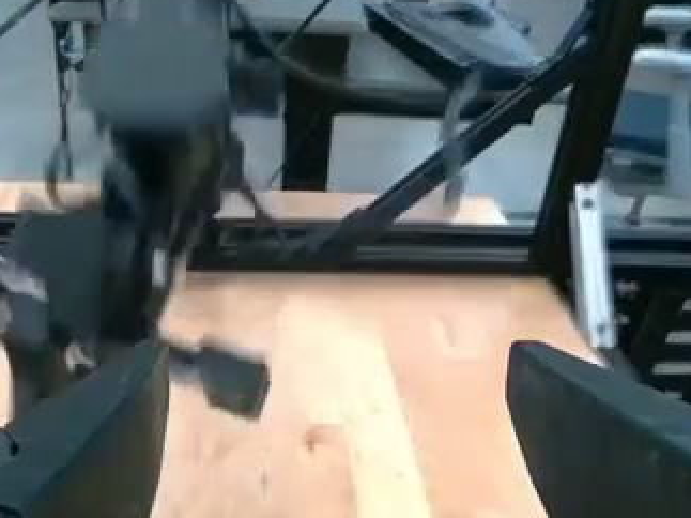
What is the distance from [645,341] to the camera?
2.541 feet

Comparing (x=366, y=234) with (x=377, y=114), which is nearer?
(x=366, y=234)

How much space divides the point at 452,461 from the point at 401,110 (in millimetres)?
634

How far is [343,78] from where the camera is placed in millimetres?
1026

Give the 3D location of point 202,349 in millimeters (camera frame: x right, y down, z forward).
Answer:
(-65, 41, 308)

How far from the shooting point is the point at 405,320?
0.634 metres

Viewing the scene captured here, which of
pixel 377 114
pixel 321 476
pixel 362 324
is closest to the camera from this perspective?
pixel 321 476

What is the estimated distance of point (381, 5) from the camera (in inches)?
50.31

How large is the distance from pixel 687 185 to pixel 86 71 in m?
1.887

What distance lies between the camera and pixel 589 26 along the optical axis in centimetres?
59.6

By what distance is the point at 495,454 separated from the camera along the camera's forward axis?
509 millimetres

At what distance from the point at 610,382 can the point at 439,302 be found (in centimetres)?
57.5

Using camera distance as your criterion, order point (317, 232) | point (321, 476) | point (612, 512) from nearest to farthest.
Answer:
1. point (612, 512)
2. point (321, 476)
3. point (317, 232)

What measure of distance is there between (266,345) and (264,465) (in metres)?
0.128

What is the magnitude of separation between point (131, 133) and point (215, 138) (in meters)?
0.037

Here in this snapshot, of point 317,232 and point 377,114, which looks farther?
point 377,114

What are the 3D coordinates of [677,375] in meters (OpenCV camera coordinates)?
(0.364, 0.129, 0.807)

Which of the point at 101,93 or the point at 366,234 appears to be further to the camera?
the point at 366,234

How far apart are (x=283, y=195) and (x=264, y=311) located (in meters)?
0.221

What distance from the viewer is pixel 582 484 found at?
89 millimetres

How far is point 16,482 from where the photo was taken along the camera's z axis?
0.060 meters

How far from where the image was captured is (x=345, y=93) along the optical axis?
100.0 cm

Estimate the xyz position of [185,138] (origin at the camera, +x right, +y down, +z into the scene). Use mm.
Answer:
(-67, -50, 280)
